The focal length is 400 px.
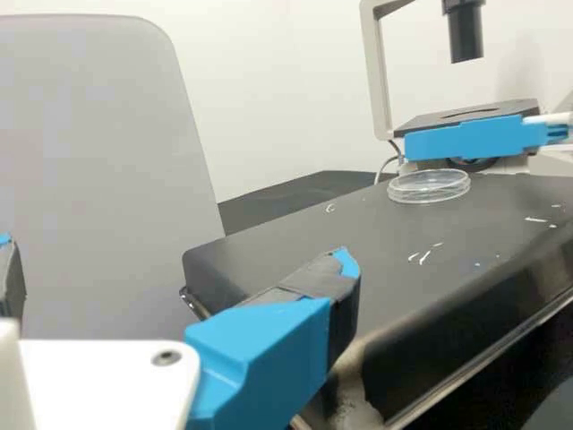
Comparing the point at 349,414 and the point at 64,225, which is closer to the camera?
the point at 349,414

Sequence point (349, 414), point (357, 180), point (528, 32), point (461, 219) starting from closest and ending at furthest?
point (349, 414) < point (461, 219) < point (528, 32) < point (357, 180)

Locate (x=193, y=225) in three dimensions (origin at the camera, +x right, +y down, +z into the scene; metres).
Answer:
(-0.105, 0.010, 0.462)

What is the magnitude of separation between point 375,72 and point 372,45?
0.04 m

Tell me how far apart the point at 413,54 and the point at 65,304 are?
104.5cm

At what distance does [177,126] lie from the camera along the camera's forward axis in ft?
1.46

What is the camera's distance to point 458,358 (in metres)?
0.23

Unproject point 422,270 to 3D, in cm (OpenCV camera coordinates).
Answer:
(9.4, 3.7, 27.4)

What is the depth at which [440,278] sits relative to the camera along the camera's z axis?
10.20 inches

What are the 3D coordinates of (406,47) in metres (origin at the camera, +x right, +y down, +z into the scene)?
(0.335, -0.463, 1.107)

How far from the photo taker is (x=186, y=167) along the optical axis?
45.4 centimetres

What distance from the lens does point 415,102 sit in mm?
1134

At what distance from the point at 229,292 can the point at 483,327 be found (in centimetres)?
18.4

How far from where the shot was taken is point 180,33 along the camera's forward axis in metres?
1.23

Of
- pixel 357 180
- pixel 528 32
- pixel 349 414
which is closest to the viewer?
pixel 349 414

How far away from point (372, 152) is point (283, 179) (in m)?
0.34

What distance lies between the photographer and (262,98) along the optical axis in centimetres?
139.6

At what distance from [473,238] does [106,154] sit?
13.57 inches

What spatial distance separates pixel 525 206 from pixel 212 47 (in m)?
1.16

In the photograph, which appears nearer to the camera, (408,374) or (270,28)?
(408,374)

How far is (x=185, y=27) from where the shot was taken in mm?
1235

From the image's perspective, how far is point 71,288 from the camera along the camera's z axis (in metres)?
0.39

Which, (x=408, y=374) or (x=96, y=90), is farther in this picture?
(x=96, y=90)
